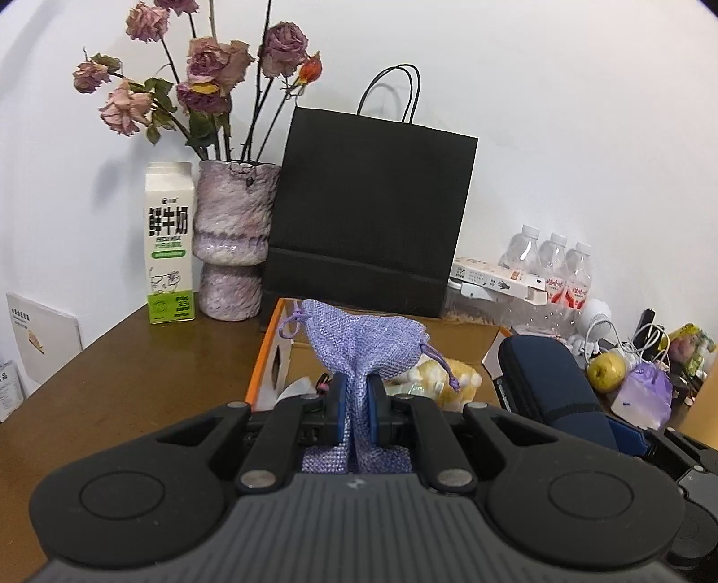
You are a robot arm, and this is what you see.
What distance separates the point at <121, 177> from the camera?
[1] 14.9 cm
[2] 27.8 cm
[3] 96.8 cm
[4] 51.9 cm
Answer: 4
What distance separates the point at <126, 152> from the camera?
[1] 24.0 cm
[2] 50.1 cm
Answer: 2
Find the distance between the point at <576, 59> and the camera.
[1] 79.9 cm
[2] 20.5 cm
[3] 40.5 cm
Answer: 3
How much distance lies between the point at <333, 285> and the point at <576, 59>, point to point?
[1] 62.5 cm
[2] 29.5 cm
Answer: 1
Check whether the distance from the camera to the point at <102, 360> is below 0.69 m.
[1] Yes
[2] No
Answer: 1
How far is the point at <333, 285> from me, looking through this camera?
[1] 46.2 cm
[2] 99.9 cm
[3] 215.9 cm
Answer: 1
